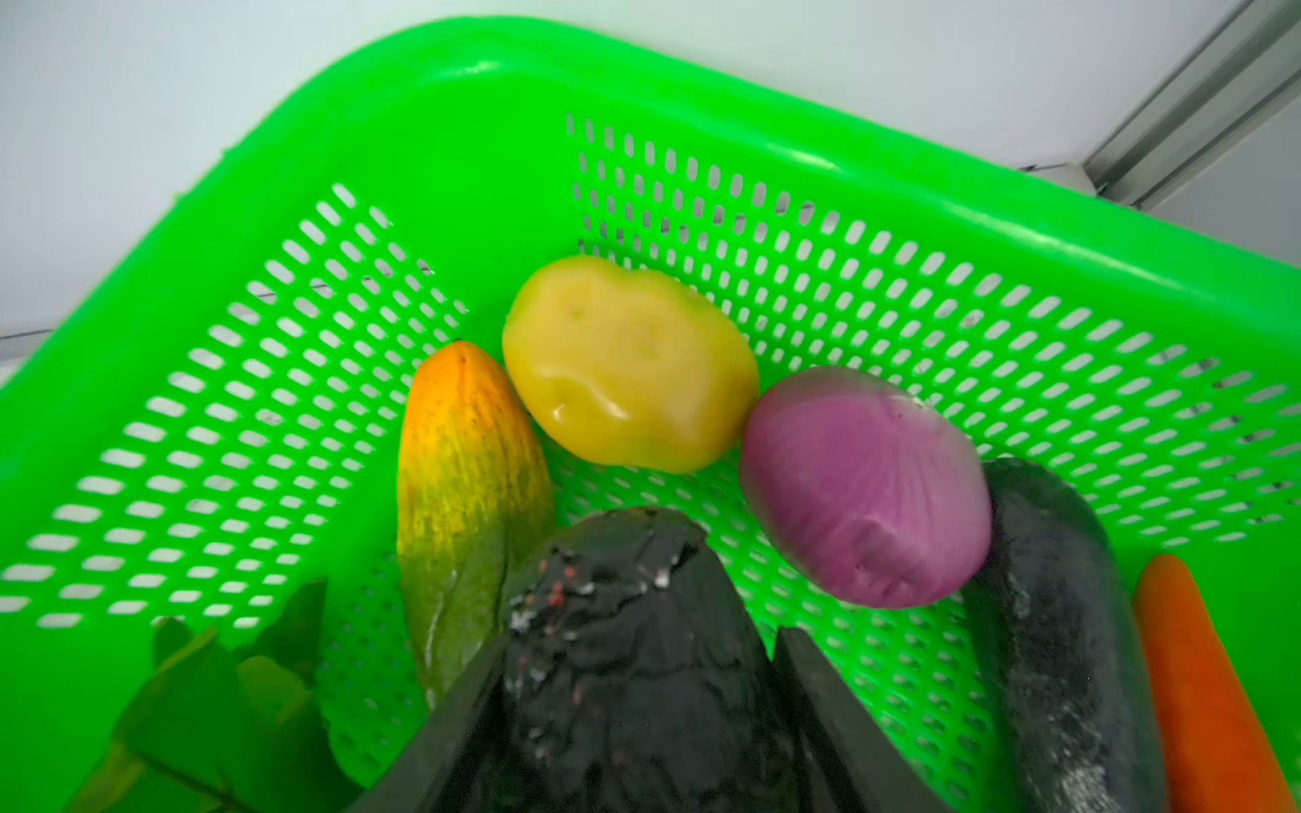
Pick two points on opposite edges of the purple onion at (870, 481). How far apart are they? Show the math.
Physical size ≈ 5.9 cm
Edges: (802, 572), (927, 406)
Size in the image = √((927 − 802)² + (572 − 406)²) = 208 px
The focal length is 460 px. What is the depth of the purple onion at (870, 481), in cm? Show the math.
Distance from the camera = focal length × physical size / size in the image = 460 × 5.9 / 208 = 13.0 cm
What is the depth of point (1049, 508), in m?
0.14
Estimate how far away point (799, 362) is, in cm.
18.5
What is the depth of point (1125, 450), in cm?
14.6
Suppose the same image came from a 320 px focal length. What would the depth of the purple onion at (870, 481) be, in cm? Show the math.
Distance from the camera = focal length × physical size / size in the image = 320 × 5.9 / 208 = 9.1 cm
